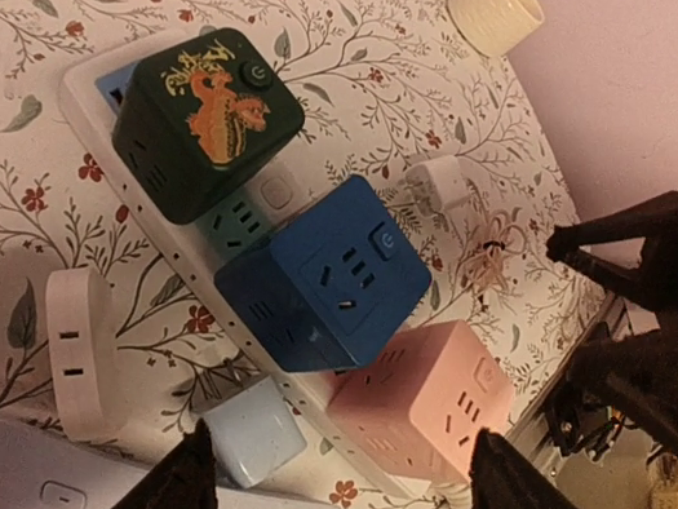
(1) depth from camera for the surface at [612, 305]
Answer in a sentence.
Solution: It's about 539 mm away.
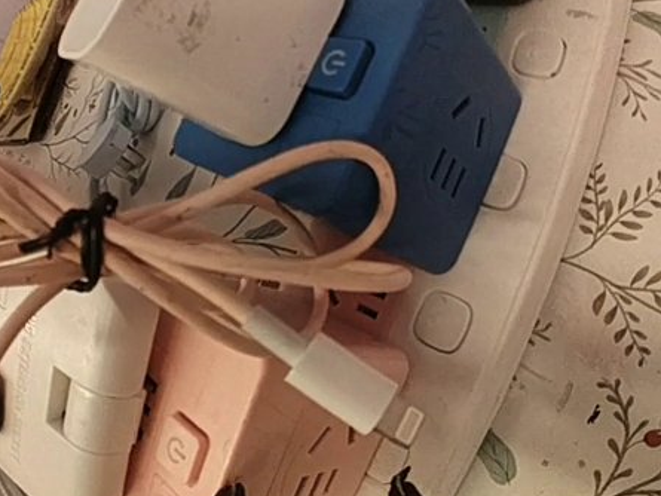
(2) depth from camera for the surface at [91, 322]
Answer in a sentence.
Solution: It's about 92 mm away.
